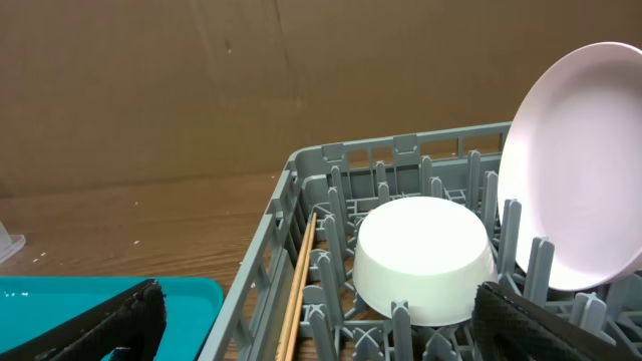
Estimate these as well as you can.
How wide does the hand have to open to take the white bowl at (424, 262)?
Approximately 0.102 meters.

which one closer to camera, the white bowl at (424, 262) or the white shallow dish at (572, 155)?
The white bowl.

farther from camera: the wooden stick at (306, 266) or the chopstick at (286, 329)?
My answer is the wooden stick.

